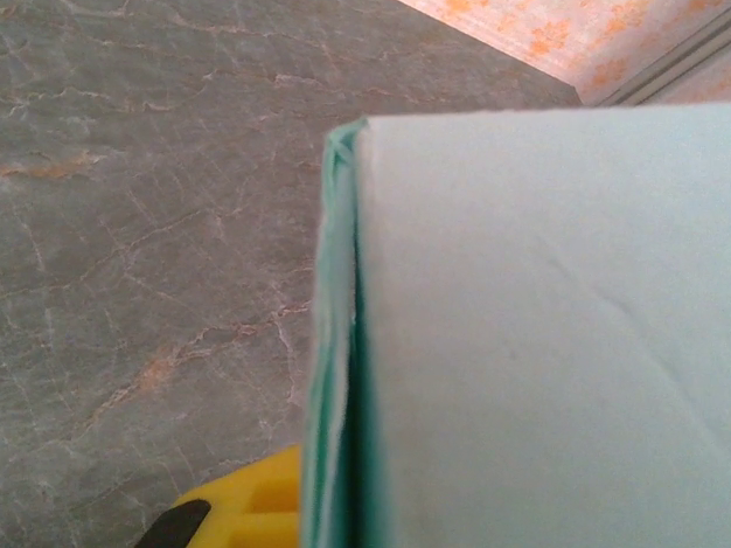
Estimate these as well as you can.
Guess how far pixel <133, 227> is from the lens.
The camera is 20.8 centimeters from pixel <133, 227>.
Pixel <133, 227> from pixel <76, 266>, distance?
The distance is about 3.1 centimeters.
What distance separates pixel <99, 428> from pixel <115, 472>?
Roughly 1.7 centimeters.
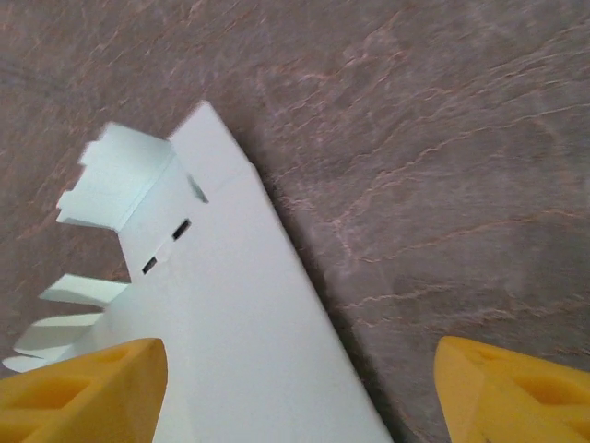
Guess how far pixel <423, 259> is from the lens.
The camera is 14.7 centimeters from pixel <423, 259>.
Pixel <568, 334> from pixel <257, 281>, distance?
The distance is about 12.8 centimeters.
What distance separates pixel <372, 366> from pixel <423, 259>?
Roughly 5.2 centimeters.
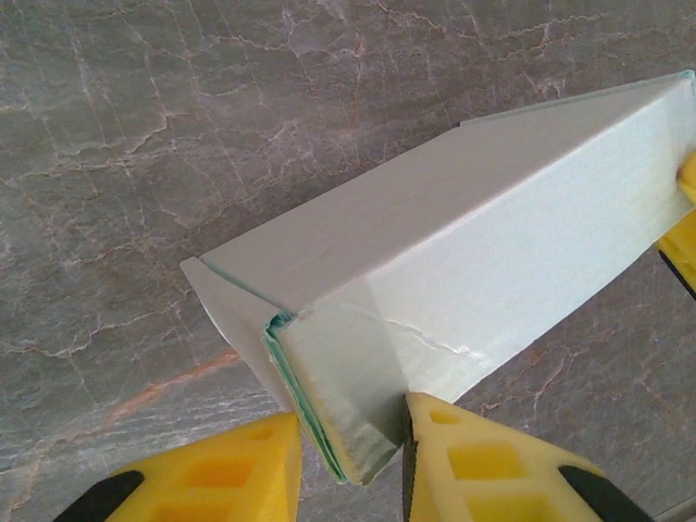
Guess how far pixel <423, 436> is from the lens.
The camera is 7.1 centimeters from pixel <423, 436>.
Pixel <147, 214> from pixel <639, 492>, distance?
The distance is about 43.5 centimeters.
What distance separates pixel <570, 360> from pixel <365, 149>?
Roughly 20.8 centimeters.
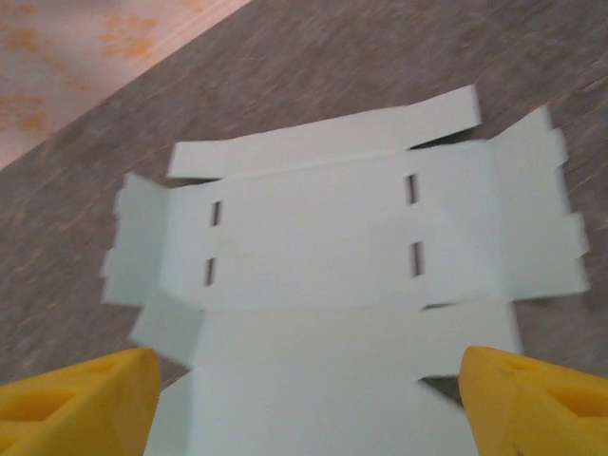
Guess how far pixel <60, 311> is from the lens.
The camera is 31.2 centimeters from pixel <60, 311>.
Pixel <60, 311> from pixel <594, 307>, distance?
The distance is about 37.7 centimeters.
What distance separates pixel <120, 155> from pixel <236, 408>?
Roughly 25.8 centimeters.
